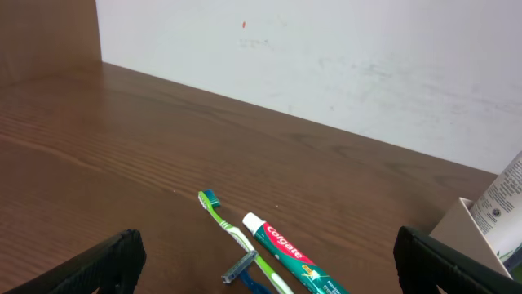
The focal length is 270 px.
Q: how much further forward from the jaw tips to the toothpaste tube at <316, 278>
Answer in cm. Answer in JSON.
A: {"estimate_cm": 10.6}
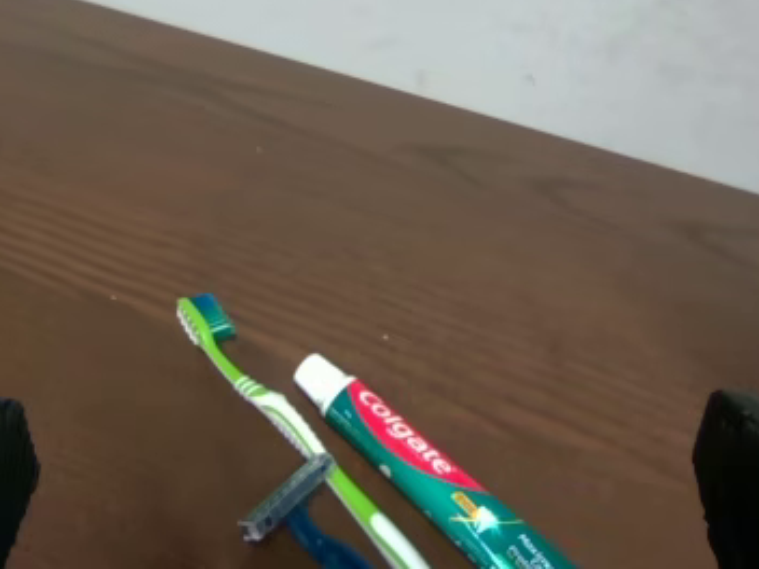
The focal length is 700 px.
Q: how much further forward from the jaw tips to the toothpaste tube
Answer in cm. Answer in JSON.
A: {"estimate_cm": 11.3}
